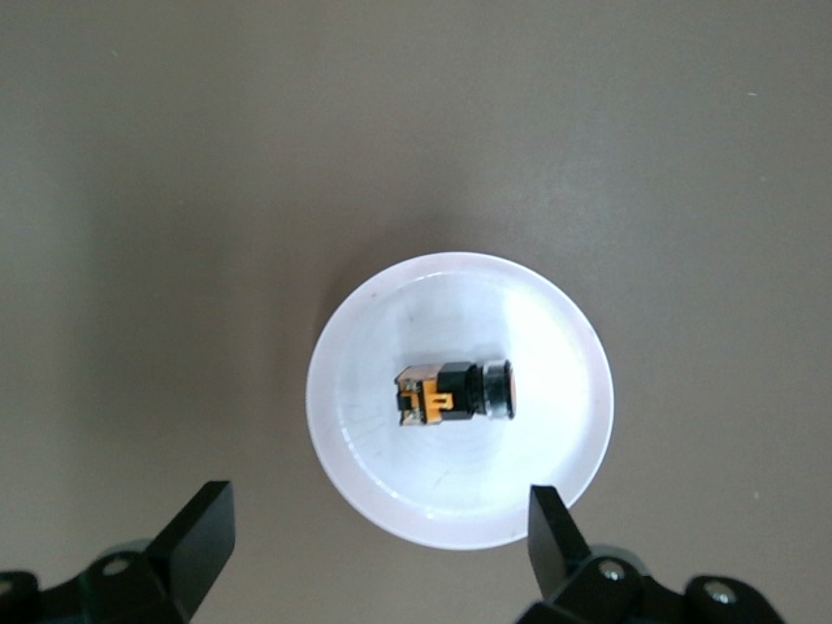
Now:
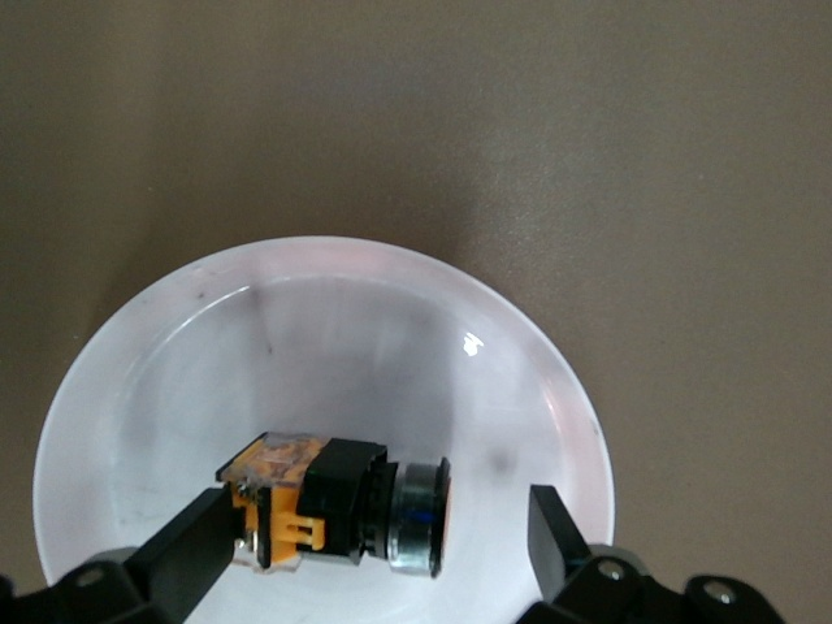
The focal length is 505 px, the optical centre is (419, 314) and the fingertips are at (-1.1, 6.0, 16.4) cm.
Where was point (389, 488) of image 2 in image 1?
[480, 377]
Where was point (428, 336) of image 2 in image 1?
[492, 297]
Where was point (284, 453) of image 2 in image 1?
[422, 372]
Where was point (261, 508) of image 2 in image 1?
[419, 393]
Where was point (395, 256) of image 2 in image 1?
[470, 258]
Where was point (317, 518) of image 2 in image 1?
[448, 392]
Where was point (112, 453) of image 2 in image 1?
[337, 387]
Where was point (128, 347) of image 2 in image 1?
[342, 328]
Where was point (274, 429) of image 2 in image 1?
[414, 363]
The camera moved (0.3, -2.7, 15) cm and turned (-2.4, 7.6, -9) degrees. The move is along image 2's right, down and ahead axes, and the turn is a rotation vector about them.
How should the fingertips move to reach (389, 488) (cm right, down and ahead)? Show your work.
In image 1: (480, 377)
Lens distortion: small
With the camera's turn undone = (480, 377) rotated by (2.4, -7.6, 9) degrees = (404, 359)
Shift in y = 359 - 488 = -129 px
Pixels from centre = 359 - 314 = 45 px
Depth = (focal length × move down - pixels from centre × move ahead) / shift = (505 × (-2.7) - 45 × 15) / (-129) = (-1363.5 - 675) / (-129) = -2038.5 / (-129) = 15.8 cm
Right of the camera = (x - centre x) × depth / focal length = (389 - 419) × 15.8 / 505 = -0.9 cm
Down from the camera = (y - centre y) × depth / focal length = (488 - 314) × 15.8 / 505 = 5.4 cm
From the fingertips = (right, down, depth) - fingertips = (-0.9, 5.4, 15.8) - (-1.1, 6.0, 16.4) = (0.2, -0.6, -0.6) cm
Between the fingers? yes
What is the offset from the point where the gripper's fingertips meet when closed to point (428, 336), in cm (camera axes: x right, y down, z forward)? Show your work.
In image 1: (492, 297)
Lens distortion: small
With the camera's turn undone = (492, 297) rotated by (2.4, -7.6, 9) degrees = (428, 282)
Shift in y = 282 - 336 = -54 px
Pixels from centre = 282 - 314 = -32 px
Depth = (focal length × move down - pixels from centre × move ahead) / shift = (505 × (-2.7) - (-32) × 15) / (-54) = (-1363.5 - (-480)) / (-54) = -883.5 / (-54) = 16.4 cm
Right of the camera = (x - centre x) × depth / focal length = (428 - 419) × 16.4 / 505 = 0.3 cm
Down from the camera = (y - centre y) × depth / focal length = (336 - 314) × 16.4 / 505 = 0.7 cm
From the fingertips = (right, down, depth) - fingertips = (0.3, 0.7, 16.4) - (-1.1, 6.0, 16.4) = (1.4, -5.3, 0.0) cm
Between the fingers? no
